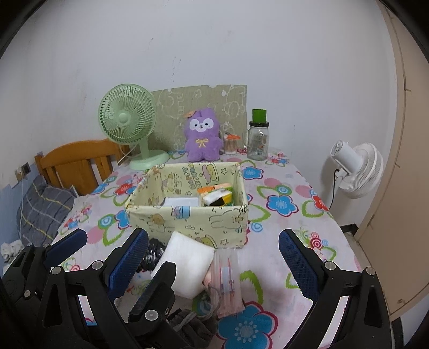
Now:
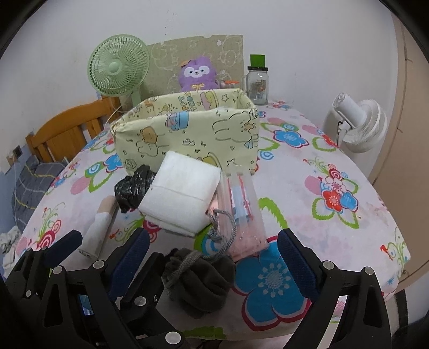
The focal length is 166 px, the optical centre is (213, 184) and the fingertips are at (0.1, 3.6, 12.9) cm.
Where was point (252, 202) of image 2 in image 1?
[236, 280]
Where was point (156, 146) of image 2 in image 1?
[164, 226]
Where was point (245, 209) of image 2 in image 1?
[229, 286]
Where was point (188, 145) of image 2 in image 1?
[189, 229]
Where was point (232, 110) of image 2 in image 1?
[226, 207]
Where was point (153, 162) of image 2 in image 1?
[161, 236]
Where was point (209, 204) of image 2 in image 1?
[204, 276]
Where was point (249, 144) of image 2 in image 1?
[238, 230]
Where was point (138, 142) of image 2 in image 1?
[149, 222]
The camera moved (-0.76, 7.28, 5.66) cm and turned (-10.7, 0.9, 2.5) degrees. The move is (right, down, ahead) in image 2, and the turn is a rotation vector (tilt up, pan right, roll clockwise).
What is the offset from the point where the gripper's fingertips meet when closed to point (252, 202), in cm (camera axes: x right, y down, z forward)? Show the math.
Match in image 1: (236, 280)
Lens distortion: too large to triangulate
Estimated depth ≈ 15.5 cm
Right of the camera ≈ 3.8 cm
Down from the camera ≈ 1.7 cm
Offset = (right, down, depth) - fingertips = (3.8, 1.7, 15.5) - (0.1, 3.6, 12.9) = (3.7, -1.9, 2.6) cm
Would the fingertips close on that exact spot? no
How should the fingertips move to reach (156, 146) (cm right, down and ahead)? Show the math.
Match in image 1: (164, 226)
Lens distortion: too large to triangulate
Estimated depth ≈ 20.2 cm
Right of the camera ≈ -7.3 cm
Down from the camera ≈ -4.9 cm
Offset = (right, down, depth) - fingertips = (-7.3, -4.9, 20.2) - (0.1, 3.6, 12.9) = (-7.4, -8.5, 7.3) cm
Would the fingertips close on that exact spot? no
